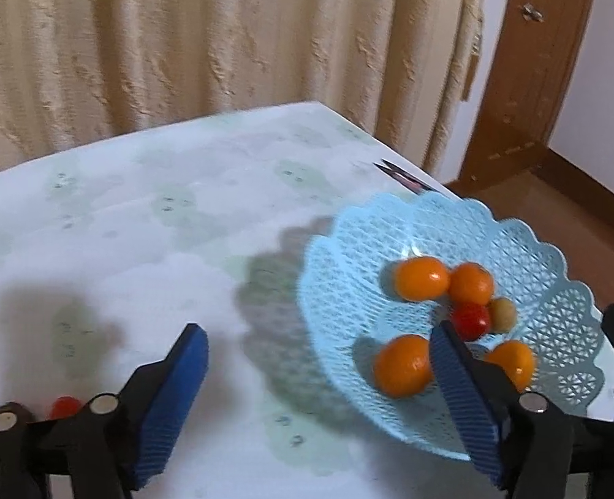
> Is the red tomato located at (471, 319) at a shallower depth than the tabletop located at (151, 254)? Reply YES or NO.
YES
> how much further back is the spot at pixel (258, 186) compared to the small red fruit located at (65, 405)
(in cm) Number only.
19.8
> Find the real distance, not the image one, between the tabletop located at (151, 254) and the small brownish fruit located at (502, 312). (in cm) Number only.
27.5
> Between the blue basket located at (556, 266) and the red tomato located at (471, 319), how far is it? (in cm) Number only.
8.9
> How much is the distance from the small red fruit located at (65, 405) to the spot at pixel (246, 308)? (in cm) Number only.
14.2
